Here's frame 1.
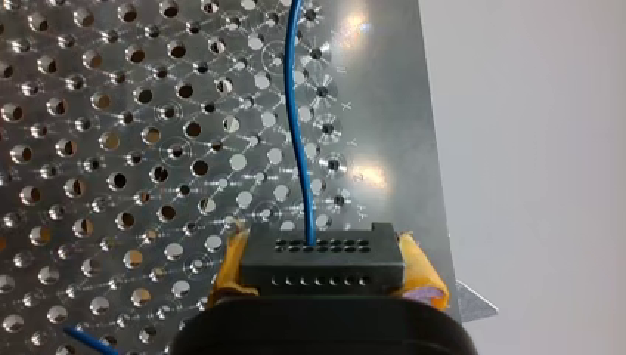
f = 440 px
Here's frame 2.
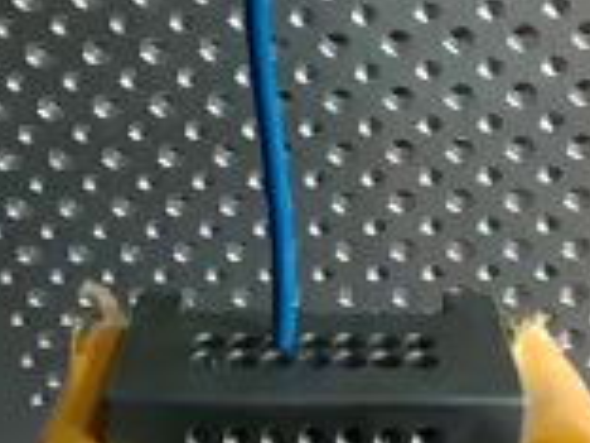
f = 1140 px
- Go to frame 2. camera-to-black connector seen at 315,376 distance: 4.4 inches
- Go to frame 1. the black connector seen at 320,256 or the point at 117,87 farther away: The point at 117,87
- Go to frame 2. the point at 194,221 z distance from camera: 16.1 inches
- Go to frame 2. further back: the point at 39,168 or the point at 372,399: The point at 39,168
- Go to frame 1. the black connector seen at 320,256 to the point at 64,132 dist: 6.7 inches
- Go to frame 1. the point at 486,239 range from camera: 10.9 inches
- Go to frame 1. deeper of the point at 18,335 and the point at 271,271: The point at 18,335
